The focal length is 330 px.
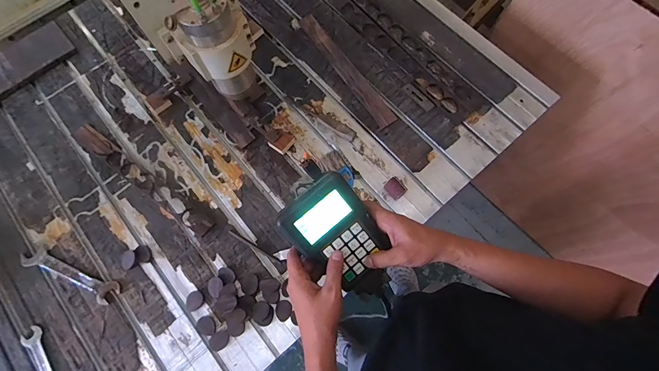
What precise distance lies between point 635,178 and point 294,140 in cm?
108.3

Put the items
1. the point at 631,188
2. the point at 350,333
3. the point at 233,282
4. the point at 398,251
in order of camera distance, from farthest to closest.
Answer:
the point at 350,333, the point at 631,188, the point at 233,282, the point at 398,251

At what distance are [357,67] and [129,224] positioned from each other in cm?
70.9

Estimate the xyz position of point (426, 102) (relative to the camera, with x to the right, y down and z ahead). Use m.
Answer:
(0.256, -0.219, 0.865)

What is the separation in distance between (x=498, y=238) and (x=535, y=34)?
34.21 inches

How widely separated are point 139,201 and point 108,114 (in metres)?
0.281

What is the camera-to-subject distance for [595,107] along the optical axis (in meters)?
1.016

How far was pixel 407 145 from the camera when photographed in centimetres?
84.1

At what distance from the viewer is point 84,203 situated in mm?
808

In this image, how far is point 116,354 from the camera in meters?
0.705

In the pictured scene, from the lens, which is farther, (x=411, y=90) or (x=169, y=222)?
(x=411, y=90)

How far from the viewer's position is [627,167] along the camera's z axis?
3.408 ft

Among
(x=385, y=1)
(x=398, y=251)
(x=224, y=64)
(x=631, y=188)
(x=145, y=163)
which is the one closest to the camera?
(x=398, y=251)

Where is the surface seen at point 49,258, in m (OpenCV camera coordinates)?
(-0.654, 0.170, 0.767)

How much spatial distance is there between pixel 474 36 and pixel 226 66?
2.307 ft

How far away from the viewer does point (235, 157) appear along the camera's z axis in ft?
2.754

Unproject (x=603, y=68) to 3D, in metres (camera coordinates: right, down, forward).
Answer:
(0.797, -0.341, 0.953)

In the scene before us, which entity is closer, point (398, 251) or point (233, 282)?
point (398, 251)

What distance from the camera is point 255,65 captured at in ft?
3.035

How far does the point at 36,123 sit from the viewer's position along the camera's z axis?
2.907 feet

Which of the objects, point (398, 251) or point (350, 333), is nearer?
point (398, 251)

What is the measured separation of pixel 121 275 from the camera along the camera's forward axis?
750 mm

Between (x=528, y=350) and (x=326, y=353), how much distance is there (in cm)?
26.0
